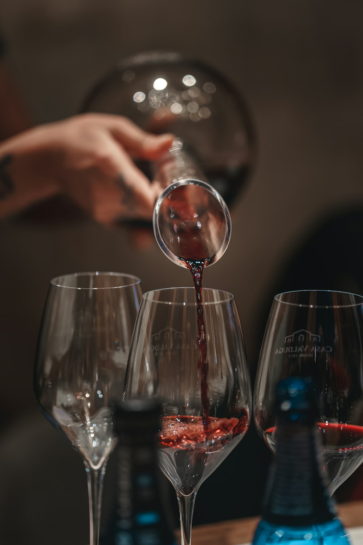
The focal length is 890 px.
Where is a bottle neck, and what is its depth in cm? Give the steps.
Location: (297, 479)
Edge pixels: (297, 424), (298, 525)
Size in the image = sqrt((298 - 297)^2 + (525 - 424)^2) = 101 px
True size: about 6.0 cm
Distance = focal length * true size / size in the image = 890 * 6.0 / 101 = 52.9 cm
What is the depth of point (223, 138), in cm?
115.7
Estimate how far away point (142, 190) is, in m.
1.03
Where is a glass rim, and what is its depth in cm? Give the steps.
Location: (94, 274)
Edge pixels: (50, 282), (139, 279)
Size in the image = sqrt((139 - 50)^2 + (282 - 279)^2) = 89 px
True size: about 7.8 cm
Distance = focal length * true size / size in the image = 890 * 7.8 / 89 = 78.0 cm
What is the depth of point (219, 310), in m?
0.68
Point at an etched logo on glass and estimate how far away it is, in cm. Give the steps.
Location: (304, 345)
Edge pixels: (276, 348), (330, 346)
Size in the image = sqrt((330 - 276)^2 + (348 - 346)^2) = 54 px
True size: about 4.2 cm
Distance = focal length * true size / size in the image = 890 * 4.2 / 54 = 69.2 cm
